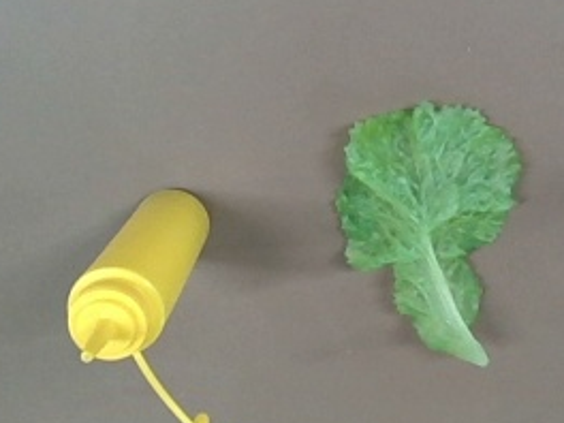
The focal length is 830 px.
Input: closest to cam between pixel (x=370, y=95) and pixel (x=244, y=406)?
Output: pixel (x=370, y=95)
Input: Along the viewing direction, how far away is the lettuce leaf near (x=428, y=199)? Give it in cm. Digits only.
Output: 50.7
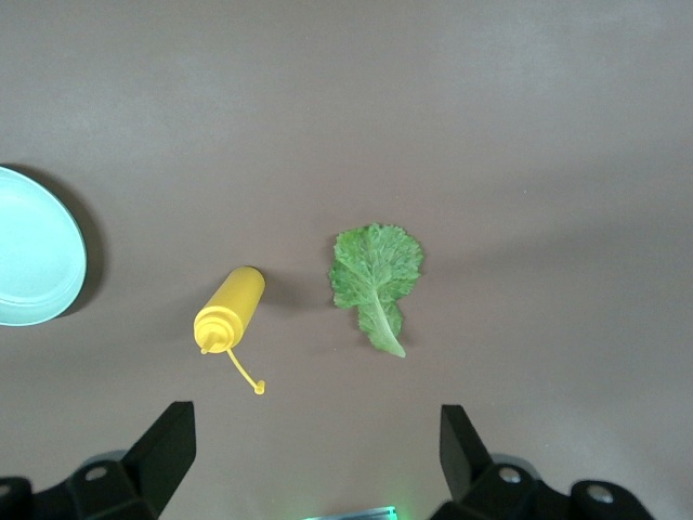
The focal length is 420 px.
Input: closest to cam between pixel (x=56, y=455) and the lettuce near (x=375, y=272)?
Output: lettuce near (x=375, y=272)
Input: Along the viewing direction, how far away is pixel (x=655, y=428)? Give it in cm. Digits only.
Output: 61.6
